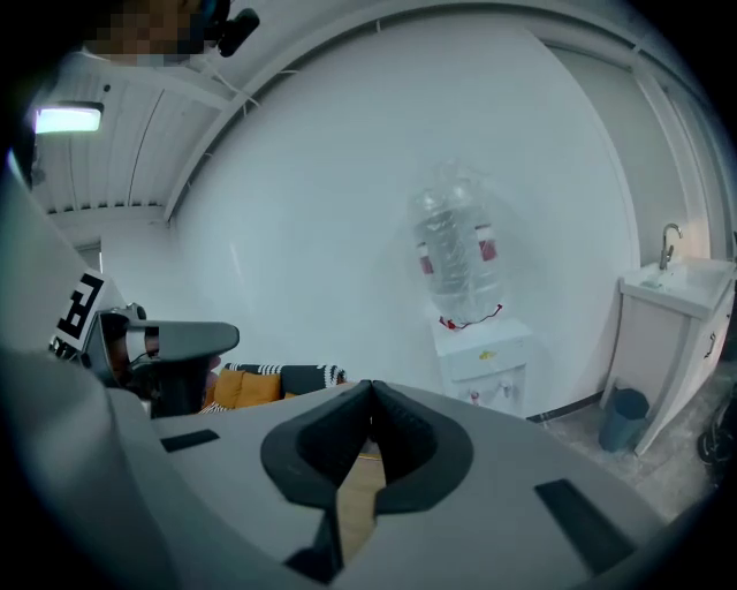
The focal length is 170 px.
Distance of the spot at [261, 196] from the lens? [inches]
36.4 in
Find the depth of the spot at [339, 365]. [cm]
101.1 cm
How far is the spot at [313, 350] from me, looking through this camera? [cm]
105.0 cm
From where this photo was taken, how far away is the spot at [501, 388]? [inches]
18.3 in
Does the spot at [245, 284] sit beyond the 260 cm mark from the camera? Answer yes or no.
no
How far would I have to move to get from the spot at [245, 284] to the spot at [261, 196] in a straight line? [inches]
25.1 in
